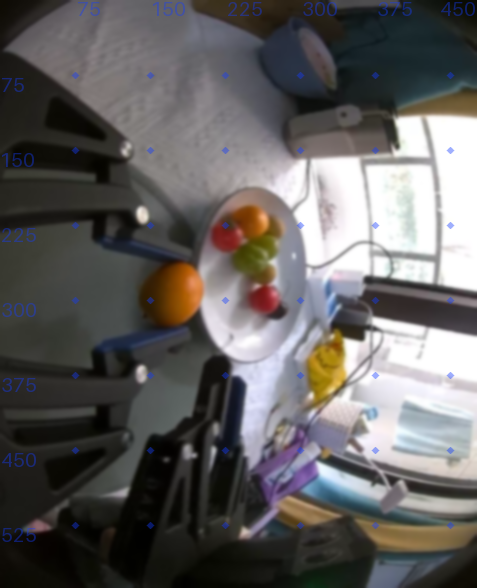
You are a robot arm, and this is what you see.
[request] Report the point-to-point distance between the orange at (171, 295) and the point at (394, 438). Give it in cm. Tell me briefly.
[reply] Around 168.2 cm, point to point.
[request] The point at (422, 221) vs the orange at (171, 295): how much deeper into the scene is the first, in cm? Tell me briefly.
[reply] 113.4 cm more distance.
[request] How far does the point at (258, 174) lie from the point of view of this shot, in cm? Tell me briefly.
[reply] Maybe 24.4 cm.
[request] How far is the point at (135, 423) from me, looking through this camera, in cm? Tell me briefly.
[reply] About 16.4 cm from the camera.
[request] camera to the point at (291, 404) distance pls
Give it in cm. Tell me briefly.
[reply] Estimated at 37.6 cm.
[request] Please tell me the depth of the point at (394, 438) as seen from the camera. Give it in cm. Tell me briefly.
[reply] Roughly 98.4 cm from the viewpoint.
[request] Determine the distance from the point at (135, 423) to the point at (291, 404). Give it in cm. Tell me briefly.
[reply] Straight line: 30.1 cm.
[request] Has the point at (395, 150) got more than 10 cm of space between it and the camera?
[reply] Yes.
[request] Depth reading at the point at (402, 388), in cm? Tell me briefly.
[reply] Depth: 152.4 cm.
